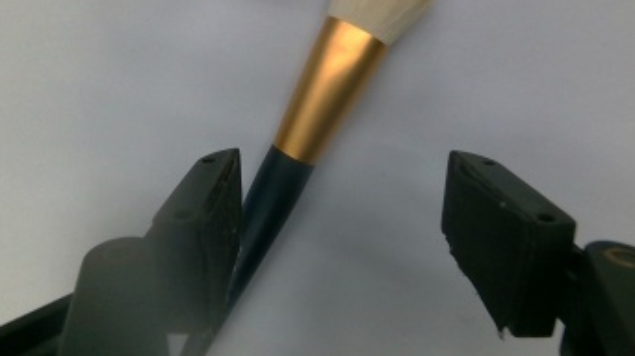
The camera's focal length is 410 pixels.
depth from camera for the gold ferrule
Maybe 12.9 centimeters.

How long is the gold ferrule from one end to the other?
Estimated 4.7 centimeters.

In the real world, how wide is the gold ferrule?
1.9 centimeters, roughly.

